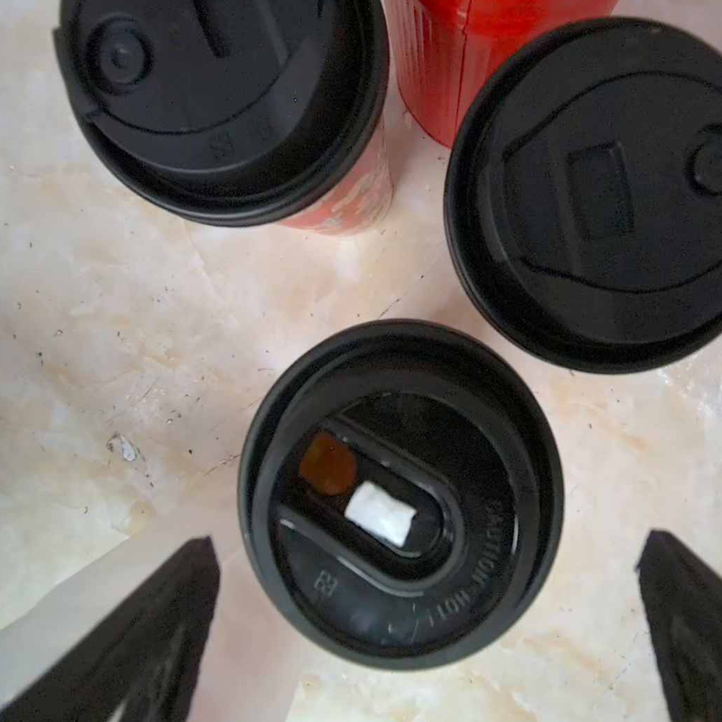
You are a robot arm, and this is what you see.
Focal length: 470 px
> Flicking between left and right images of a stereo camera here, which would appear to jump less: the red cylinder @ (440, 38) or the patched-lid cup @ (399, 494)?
the red cylinder
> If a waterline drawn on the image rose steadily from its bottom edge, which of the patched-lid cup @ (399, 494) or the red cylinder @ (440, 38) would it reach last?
the red cylinder
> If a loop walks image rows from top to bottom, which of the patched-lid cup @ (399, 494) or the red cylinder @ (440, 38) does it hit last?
the patched-lid cup
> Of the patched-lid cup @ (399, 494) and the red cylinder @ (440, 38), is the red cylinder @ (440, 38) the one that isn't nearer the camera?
yes
